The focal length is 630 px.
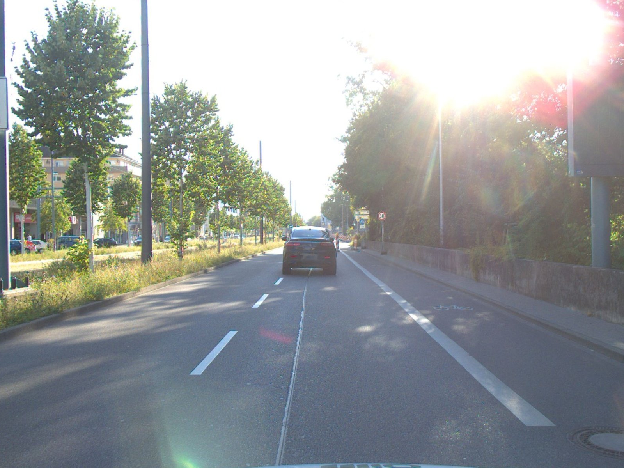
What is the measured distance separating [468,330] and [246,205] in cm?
3779

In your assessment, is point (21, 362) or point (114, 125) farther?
point (114, 125)

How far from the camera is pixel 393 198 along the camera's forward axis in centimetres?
4136

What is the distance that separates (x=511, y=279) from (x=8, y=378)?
38.7 ft

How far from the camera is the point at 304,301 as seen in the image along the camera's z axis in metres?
14.2

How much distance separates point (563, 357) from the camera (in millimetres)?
7711

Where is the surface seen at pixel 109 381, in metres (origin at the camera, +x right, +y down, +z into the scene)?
(-2.10, 1.46, 6.65)

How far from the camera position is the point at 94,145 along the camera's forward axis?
1587cm

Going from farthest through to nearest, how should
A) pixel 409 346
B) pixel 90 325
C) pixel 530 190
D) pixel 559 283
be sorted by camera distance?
pixel 530 190 > pixel 559 283 > pixel 90 325 > pixel 409 346

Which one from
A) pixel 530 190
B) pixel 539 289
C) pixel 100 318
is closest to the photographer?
pixel 100 318

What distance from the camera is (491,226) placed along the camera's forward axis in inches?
836

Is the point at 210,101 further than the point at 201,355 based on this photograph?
Yes

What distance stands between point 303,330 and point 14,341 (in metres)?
4.12

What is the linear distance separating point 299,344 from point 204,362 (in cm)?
163

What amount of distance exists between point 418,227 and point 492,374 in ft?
98.1

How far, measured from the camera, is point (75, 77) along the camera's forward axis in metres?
15.3

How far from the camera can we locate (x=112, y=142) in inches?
664

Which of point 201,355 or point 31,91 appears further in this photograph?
point 31,91

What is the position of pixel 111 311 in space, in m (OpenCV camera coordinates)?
(-3.83, 1.42, 12.24)

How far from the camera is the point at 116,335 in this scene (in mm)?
9557

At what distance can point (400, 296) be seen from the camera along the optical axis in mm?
14957

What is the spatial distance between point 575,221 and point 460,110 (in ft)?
39.9

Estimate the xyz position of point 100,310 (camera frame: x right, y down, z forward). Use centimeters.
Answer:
(-407, 141, 1231)
